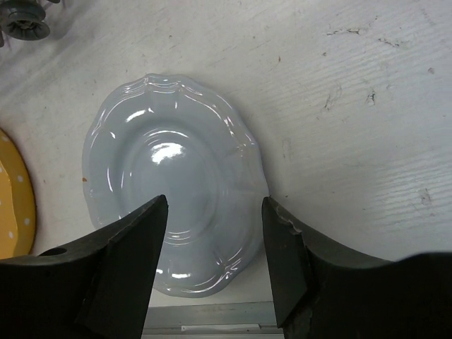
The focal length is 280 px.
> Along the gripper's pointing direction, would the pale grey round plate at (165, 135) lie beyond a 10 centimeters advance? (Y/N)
N
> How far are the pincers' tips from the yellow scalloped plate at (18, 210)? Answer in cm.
22.3
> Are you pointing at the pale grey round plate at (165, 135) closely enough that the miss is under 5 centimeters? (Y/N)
Y
